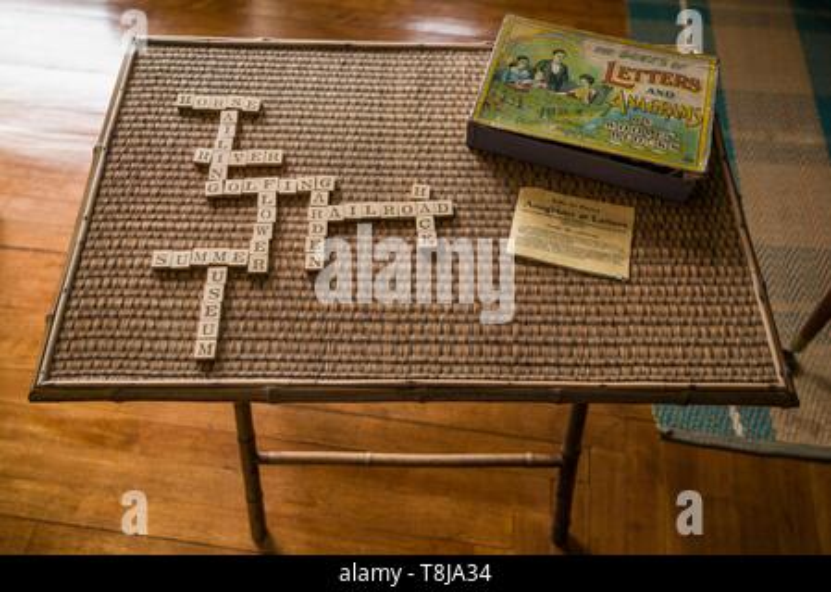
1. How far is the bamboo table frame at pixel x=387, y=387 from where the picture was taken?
approx. 0.930 m
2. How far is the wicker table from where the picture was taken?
approx. 0.953 m
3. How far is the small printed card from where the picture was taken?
approx. 1.022 m
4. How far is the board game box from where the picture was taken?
approx. 1.060 m
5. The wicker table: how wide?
approx. 0.567 m
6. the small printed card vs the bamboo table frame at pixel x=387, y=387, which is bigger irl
the bamboo table frame
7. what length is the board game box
approx. 0.205 m
